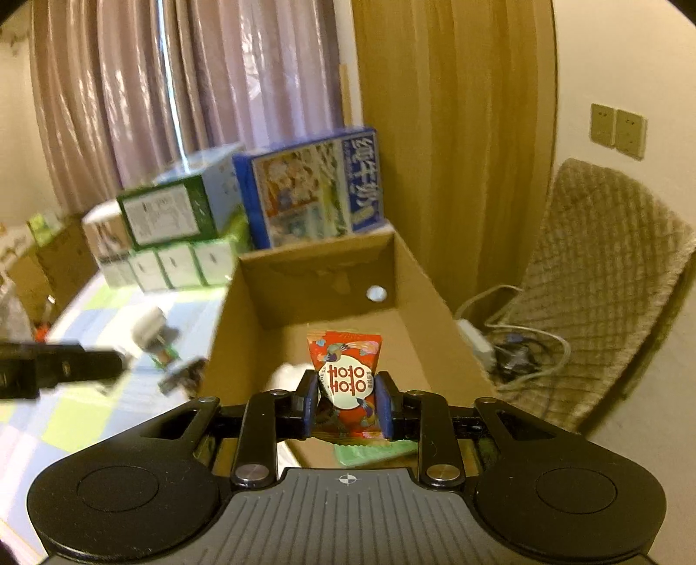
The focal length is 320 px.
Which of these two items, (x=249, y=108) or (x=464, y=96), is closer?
(x=464, y=96)

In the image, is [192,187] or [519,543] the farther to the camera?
[192,187]

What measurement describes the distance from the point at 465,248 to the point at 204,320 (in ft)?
2.19

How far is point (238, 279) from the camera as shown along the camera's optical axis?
15.58 inches

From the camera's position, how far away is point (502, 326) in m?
0.85

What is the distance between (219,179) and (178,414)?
56.7 cm

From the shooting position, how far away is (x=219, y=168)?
1.788ft

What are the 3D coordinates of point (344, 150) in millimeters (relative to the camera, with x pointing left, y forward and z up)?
(5, 580, 290)

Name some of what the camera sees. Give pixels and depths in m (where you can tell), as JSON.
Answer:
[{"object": "upright red snack packet", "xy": [344, 378], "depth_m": 0.139}, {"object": "open cardboard box", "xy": [435, 304], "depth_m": 0.306}, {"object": "green wrapper", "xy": [374, 452]}]

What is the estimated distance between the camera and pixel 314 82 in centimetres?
121.8

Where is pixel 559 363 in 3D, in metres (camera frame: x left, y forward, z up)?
(-0.492, 0.629, -0.144)

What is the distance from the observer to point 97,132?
3.815 ft

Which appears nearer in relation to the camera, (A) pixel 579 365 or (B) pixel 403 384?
(B) pixel 403 384

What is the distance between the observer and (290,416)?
0.308ft

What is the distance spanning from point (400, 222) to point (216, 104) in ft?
3.68

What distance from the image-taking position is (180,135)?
127.3 centimetres

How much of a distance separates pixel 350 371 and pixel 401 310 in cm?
33.4

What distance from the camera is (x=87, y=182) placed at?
1376 millimetres
